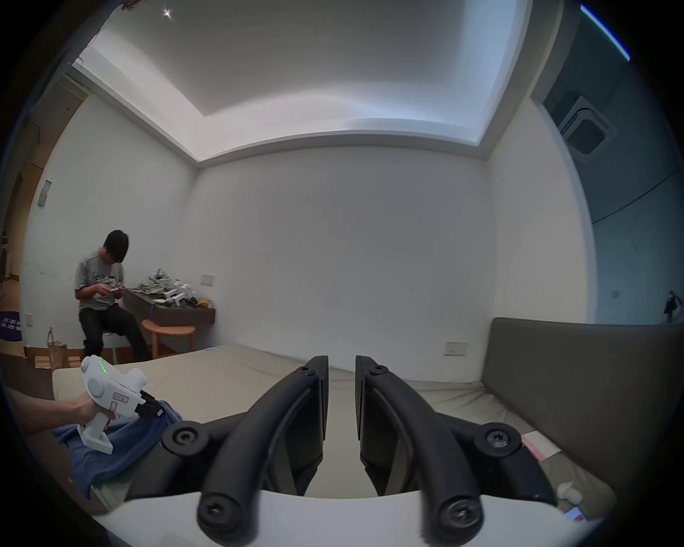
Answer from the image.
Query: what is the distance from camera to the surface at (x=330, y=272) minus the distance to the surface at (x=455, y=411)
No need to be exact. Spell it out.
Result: sixty-nine centimetres
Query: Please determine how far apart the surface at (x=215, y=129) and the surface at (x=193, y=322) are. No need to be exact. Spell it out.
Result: two hundred seventeen centimetres
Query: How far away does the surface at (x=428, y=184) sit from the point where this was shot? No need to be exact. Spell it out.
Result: one hundred forty-three centimetres
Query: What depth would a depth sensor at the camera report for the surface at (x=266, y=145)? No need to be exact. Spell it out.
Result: one hundred sixty-six centimetres
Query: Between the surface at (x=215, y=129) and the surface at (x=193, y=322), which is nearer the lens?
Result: the surface at (x=193, y=322)
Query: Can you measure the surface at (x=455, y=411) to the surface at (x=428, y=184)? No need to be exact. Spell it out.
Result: one hundred fifty-eight centimetres
